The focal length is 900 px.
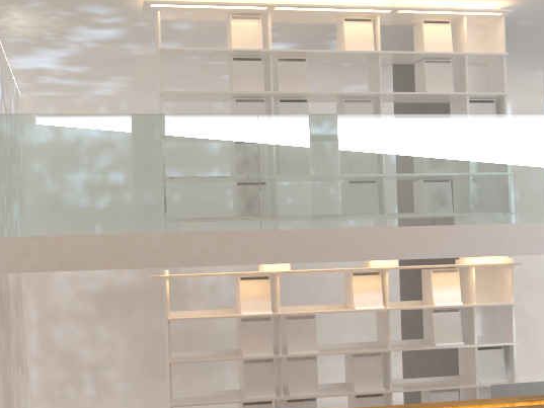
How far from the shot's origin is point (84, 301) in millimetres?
10744

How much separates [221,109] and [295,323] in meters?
4.71

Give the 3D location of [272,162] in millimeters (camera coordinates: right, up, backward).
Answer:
(0, 272, -5947)

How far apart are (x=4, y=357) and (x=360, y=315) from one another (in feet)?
17.0

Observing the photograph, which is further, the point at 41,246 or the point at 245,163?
the point at 245,163

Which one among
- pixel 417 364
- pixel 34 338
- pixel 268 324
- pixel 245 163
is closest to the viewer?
pixel 245 163

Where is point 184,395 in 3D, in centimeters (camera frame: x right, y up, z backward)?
(-70, -153, -713)

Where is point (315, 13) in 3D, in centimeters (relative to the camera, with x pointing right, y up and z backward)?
(35, 152, -727)

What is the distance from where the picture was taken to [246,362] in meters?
7.23

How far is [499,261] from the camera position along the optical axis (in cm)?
741

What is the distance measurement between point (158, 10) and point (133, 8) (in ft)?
1.17

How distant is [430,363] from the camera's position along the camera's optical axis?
8.74 m

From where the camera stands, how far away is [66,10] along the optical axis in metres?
7.25

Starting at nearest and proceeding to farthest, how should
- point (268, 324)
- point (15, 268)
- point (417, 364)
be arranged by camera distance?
point (15, 268) → point (268, 324) → point (417, 364)

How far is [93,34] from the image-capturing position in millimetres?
8033

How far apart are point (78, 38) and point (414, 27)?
117 inches

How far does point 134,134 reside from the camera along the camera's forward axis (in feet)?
18.9

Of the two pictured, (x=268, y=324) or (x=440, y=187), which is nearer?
(x=440, y=187)

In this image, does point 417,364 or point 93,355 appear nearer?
point 417,364

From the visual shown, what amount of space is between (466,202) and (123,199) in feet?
7.67

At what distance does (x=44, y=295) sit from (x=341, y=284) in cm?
368

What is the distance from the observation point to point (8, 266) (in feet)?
17.9

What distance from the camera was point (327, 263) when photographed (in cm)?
1139
